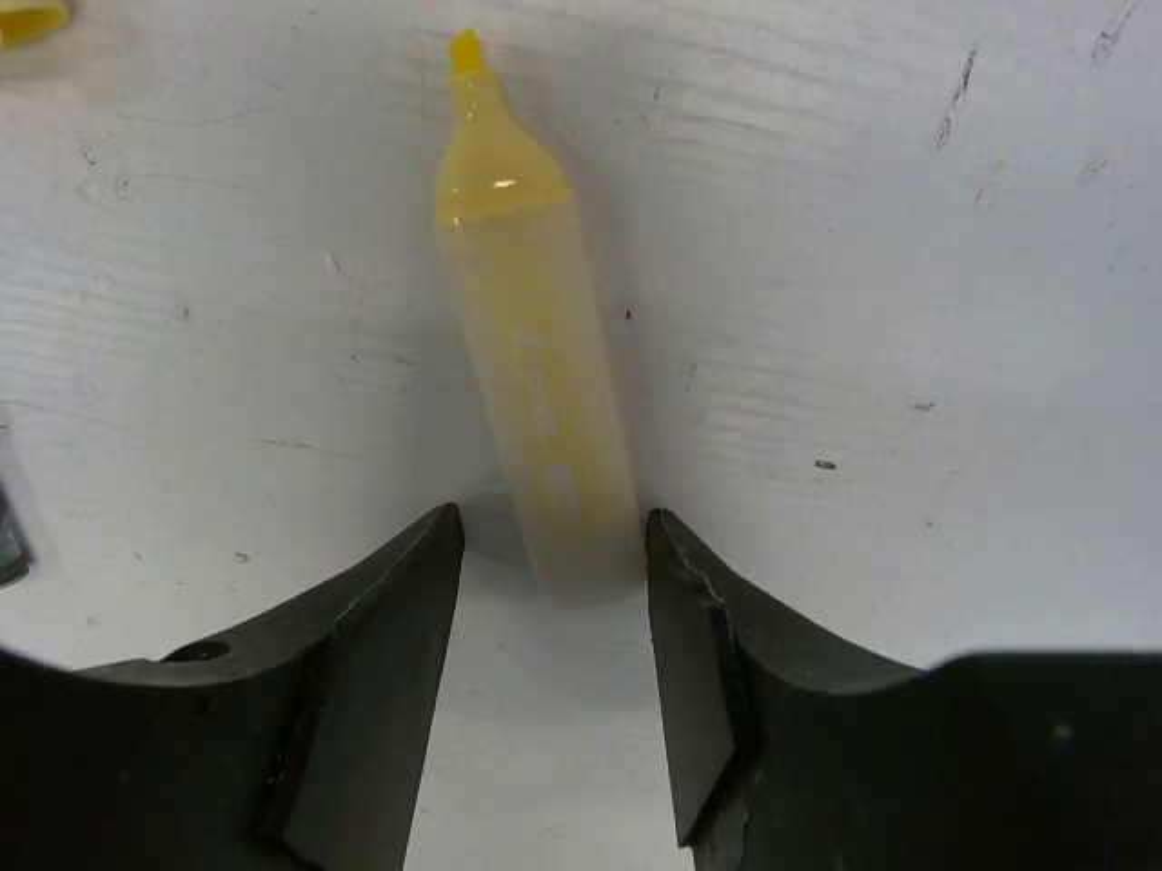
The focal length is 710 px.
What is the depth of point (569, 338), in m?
0.125
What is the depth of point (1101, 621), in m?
0.163
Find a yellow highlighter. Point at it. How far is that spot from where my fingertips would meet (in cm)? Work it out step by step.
Where the fingertips would meet: pixel (551, 525), depth ~ 14.9 cm
Yellow highlighter: pixel (505, 213), depth ~ 11.6 cm
Ahead = object depth - fingertip depth = 11.6 - 14.9 = -3.3 cm
Right of the fingertips ~ -0.6 cm
Down from the fingertips ~ -5.5 cm
Total distance = sqrt(ahead**2 + right**2 + down**2) = sqrt((-3.3)**2 + (-0.6)**2 + (-5.5)**2) = 6.4 cm
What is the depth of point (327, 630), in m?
0.083
